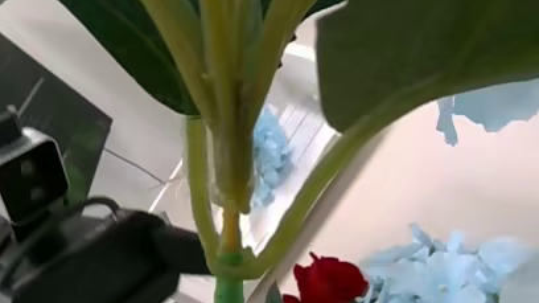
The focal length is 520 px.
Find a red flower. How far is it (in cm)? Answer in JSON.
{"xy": [324, 291], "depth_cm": 51.4}
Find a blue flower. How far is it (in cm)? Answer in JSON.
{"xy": [427, 301], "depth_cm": 34.3}
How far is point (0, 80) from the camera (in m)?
1.824
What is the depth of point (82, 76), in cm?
216.1
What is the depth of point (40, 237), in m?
0.292
